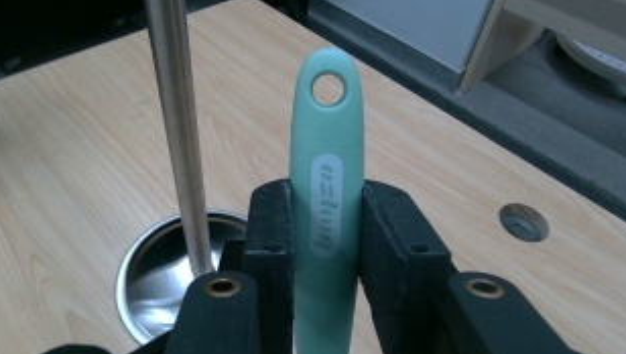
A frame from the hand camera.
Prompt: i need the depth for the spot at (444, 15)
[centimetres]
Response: approximately 152.3 centimetres

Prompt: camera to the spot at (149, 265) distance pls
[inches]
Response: approximately 14.8 inches

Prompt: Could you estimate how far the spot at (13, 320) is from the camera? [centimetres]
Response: approximately 33.5 centimetres

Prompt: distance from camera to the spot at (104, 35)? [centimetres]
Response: approximately 157.8 centimetres

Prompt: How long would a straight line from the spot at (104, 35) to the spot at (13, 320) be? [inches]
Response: approximately 58.6 inches

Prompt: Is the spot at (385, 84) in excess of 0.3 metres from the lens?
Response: yes

